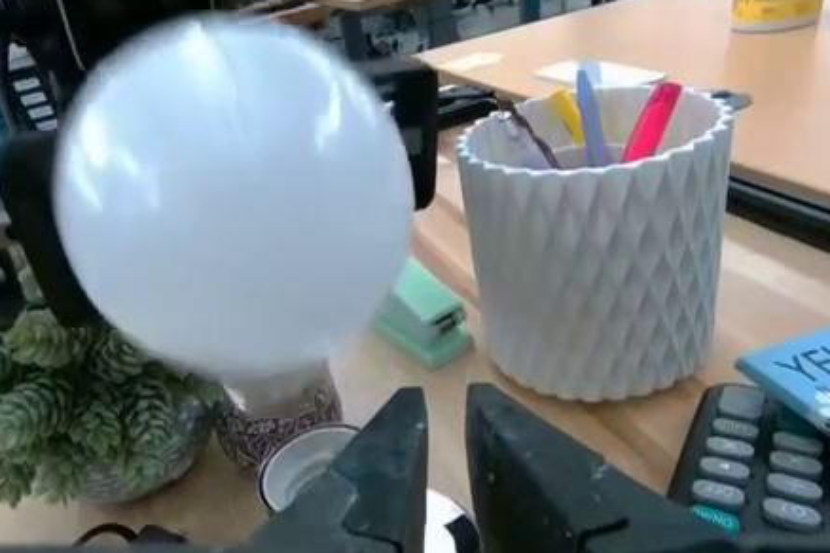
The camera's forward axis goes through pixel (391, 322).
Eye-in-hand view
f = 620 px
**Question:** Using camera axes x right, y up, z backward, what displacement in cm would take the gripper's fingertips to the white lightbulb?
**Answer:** [-3.4, 3.7, 1.5]

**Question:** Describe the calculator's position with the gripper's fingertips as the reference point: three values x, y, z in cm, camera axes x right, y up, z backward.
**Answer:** [12.1, -3.8, -10.7]

